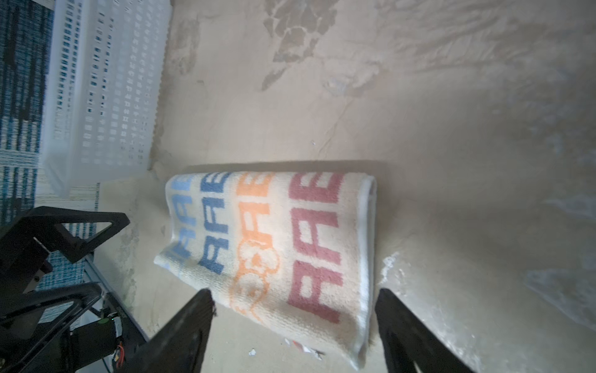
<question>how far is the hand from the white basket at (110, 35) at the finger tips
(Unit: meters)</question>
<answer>Something like 0.379 m.</answer>
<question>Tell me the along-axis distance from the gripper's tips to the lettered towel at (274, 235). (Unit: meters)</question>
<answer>About 0.083 m along the axis.</answer>
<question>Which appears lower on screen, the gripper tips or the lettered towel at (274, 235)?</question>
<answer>The gripper tips are lower in the picture.</answer>
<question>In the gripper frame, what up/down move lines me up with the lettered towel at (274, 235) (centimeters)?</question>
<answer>It's 3.2 cm down in the gripper's frame.</answer>
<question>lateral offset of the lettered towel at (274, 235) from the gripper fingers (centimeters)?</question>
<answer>Maybe 1.6 cm to the left.</answer>
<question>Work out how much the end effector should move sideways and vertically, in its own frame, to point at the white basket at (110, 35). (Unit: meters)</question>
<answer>Shift 0.237 m to the left and 0.126 m up.</answer>
